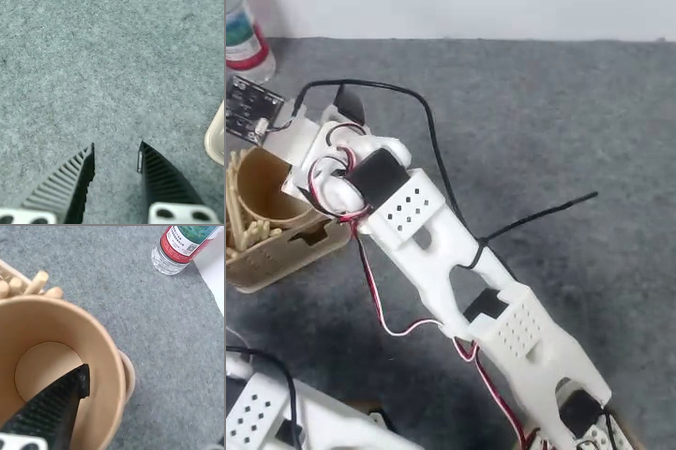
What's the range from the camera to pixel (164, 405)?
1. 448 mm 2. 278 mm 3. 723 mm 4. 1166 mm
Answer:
2. 278 mm
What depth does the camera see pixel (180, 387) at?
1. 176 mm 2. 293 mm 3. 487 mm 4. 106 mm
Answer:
2. 293 mm
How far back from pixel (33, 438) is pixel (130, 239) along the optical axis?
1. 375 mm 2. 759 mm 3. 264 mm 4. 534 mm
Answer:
3. 264 mm
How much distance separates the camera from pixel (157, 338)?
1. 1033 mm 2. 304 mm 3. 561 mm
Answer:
2. 304 mm
